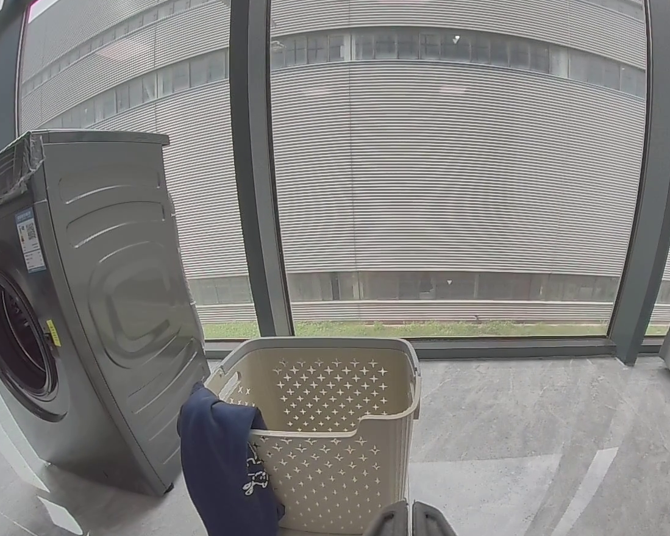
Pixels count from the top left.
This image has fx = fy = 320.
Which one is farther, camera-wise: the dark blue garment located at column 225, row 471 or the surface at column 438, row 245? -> The surface at column 438, row 245 is farther.
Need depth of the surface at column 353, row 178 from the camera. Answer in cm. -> About 114.7 cm.
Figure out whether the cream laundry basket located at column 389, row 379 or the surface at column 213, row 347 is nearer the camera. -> The cream laundry basket located at column 389, row 379 is closer.
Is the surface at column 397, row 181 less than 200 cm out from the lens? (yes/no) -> yes
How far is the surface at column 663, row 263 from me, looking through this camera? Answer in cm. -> It's roughly 81.2 cm from the lens.
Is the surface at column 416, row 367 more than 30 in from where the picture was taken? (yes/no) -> no
